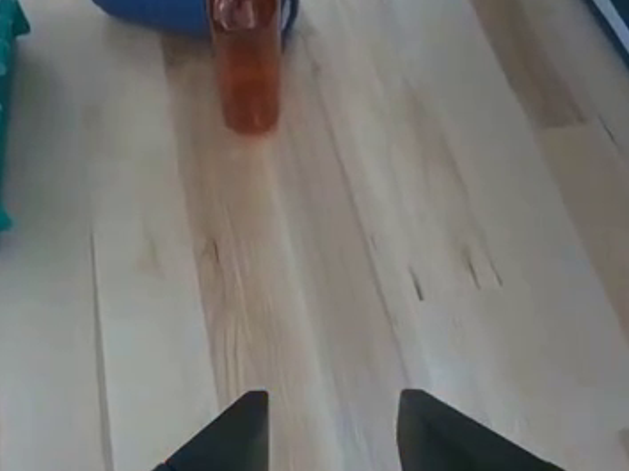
1. What's the sideways correction so the jaws line up with the red bottle? I need it in metres.
0.020 left
2. In the image, to point at the red bottle, up or down for the end effector?
up
3. How far away from the viewer does the red bottle sit? I need it in metres. Number only.
0.239
